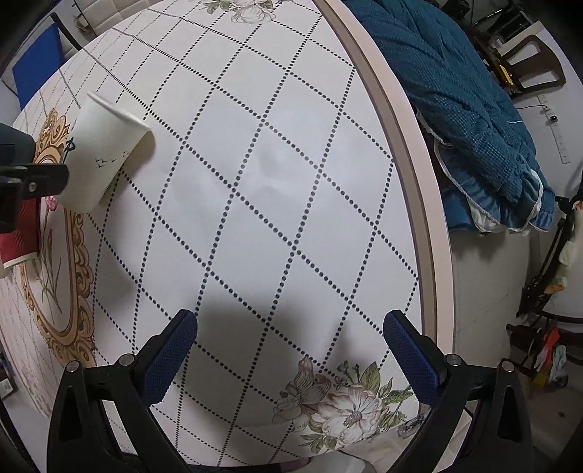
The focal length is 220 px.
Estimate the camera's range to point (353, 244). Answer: 17.6 cm
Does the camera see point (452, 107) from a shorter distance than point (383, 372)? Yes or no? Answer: no
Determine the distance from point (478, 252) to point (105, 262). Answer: 156.6 cm
